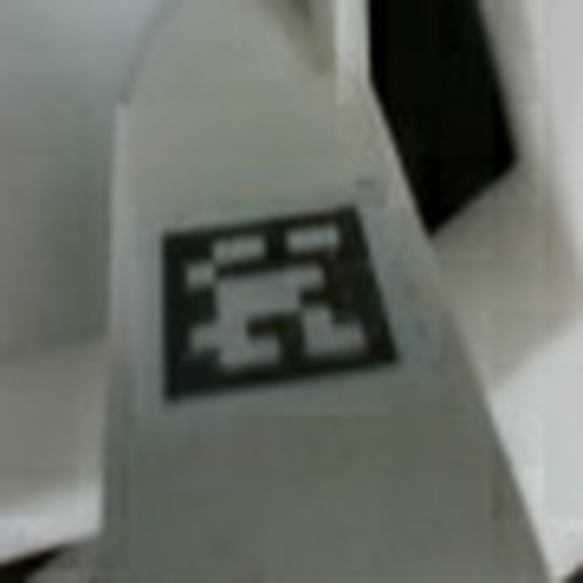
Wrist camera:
- Find the distance between the spot at pixel column 236, row 191 and the tagged leg at column 281, row 307.
- 1.7 cm.
- Work out how far the spot at pixel column 119, row 385 is from the camera's viewpoint.
(A) 8.9 cm
(B) 15.1 cm
- A
- What's the difference between how far the spot at pixel column 502, row 132 is and how far the spot at pixel column 236, row 191 is from the camera?
(A) 22.2 cm
(B) 5.0 cm
(C) 10.5 cm
- B
- What distance is the tagged leg at column 281, row 307 from the camera at?
(A) 9.4 cm
(B) 19.6 cm
(C) 4.5 cm
(D) 2.2 cm
- A
- Compute the norm of the vector from the spot at pixel column 119, row 385 to the spot at pixel column 106, row 74.
(A) 4.0 cm
(B) 6.3 cm
(C) 9.9 cm
(D) 2.5 cm
- B
- Which of the spot at pixel column 106, row 74 and the spot at pixel column 359, row 508 is the camera farther from?
(A) the spot at pixel column 106, row 74
(B) the spot at pixel column 359, row 508
- A
- How far is the spot at pixel column 152, row 553 from me, looking through this camera?
(A) 7.6 cm
(B) 3.7 cm
- A
